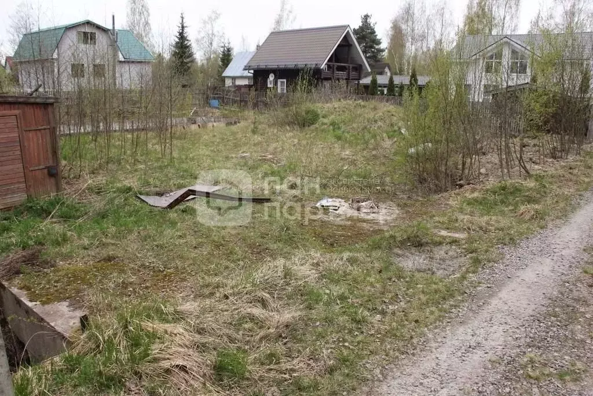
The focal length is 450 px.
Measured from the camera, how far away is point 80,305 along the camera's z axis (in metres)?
4.40

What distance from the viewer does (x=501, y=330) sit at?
4031 mm

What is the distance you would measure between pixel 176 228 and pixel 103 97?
685 cm

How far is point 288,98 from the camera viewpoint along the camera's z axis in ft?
61.6

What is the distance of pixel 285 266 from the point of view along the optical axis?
5.20m

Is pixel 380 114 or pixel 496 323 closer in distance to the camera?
pixel 496 323

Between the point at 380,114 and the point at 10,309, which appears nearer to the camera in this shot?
the point at 10,309

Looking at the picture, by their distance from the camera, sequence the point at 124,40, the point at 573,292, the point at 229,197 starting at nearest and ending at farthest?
the point at 573,292, the point at 229,197, the point at 124,40

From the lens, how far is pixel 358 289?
482 centimetres

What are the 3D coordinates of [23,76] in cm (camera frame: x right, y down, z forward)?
(-692, -307, 1147)

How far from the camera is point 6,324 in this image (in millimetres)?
4969

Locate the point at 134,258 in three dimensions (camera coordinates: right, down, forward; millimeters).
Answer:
(-2003, 743, 5578)

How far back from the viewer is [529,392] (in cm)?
322

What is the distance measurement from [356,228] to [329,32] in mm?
22687

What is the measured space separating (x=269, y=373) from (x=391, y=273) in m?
2.32

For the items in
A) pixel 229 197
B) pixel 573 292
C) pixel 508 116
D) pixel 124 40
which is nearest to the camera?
pixel 573 292

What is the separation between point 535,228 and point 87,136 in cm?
1204

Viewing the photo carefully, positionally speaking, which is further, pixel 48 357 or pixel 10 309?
pixel 10 309

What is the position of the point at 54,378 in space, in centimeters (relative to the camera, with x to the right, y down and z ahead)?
(-169, 126, 315)

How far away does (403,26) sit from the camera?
4856 cm

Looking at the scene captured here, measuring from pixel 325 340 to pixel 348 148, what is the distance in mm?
10519

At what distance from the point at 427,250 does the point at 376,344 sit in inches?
100

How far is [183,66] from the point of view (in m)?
28.8
